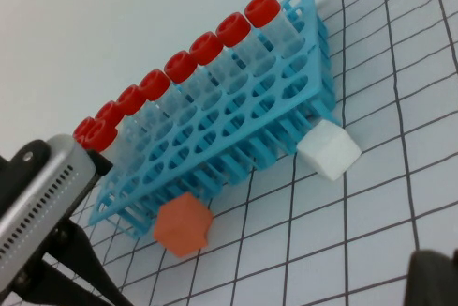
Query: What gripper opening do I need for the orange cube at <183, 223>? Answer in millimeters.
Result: 51 millimeters
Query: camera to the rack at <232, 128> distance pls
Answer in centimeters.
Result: 46.9 centimeters
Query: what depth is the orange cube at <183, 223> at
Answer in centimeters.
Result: 44.1 centimeters
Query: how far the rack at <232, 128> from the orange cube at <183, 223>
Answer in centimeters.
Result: 8.9 centimeters
